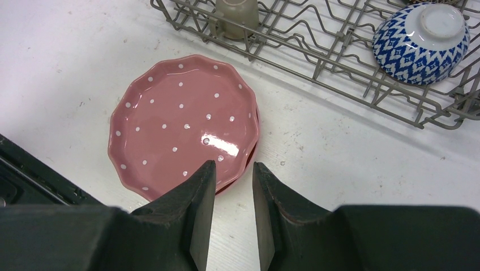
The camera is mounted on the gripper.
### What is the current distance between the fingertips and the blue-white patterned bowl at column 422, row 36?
30.9cm

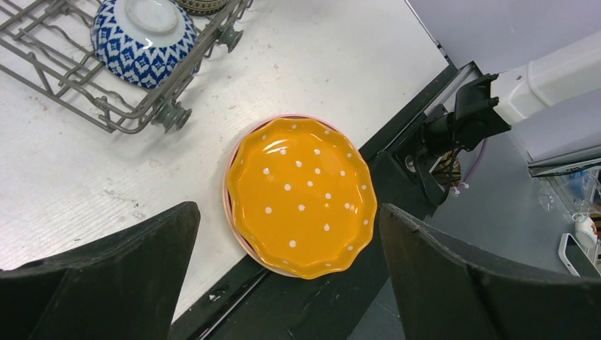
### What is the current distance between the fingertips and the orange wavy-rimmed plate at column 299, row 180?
23.4cm

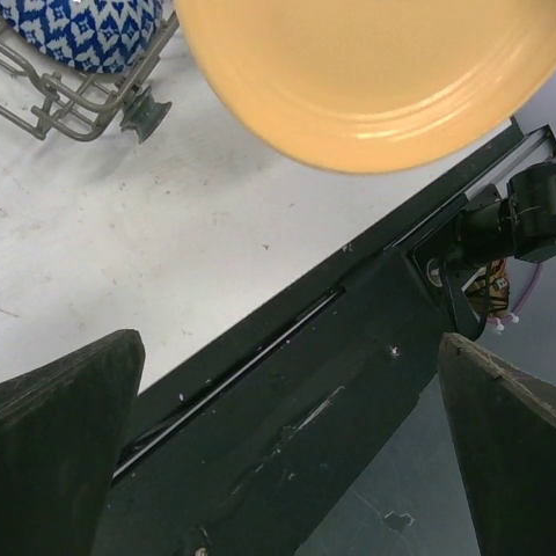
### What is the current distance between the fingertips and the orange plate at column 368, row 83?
14.8cm

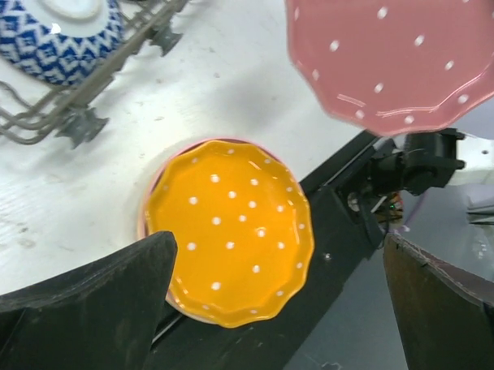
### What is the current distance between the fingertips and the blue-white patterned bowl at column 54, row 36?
27.9cm

